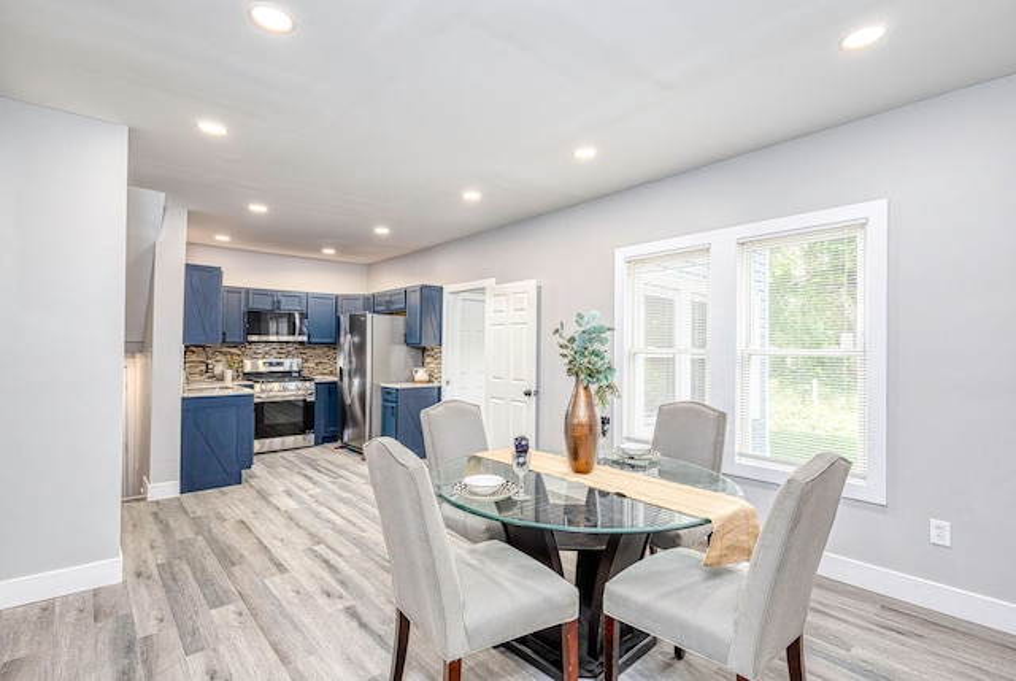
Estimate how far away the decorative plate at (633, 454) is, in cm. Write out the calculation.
Opposite edges: (618, 453), (653, 454)
Actual size ≈ 18.9 cm
Size in pixels = √((653 − 618)² + (454 − 453)²) = 35 px
Focal length ≈ 500 px
Distance = focal length × actual size ÷ size in pixels = 500 × 18.9 ÷ 35 = 270.0 cm
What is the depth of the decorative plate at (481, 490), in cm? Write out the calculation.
Opposite edges: (450, 488), (518, 488)
Actual size ≈ 28.4 cm
Size in pixels = 518 − 450 = 68 px
Distance = focal length × actual size ÷ size in pixels = 500 × 28.4 ÷ 68 = 208.8 cm
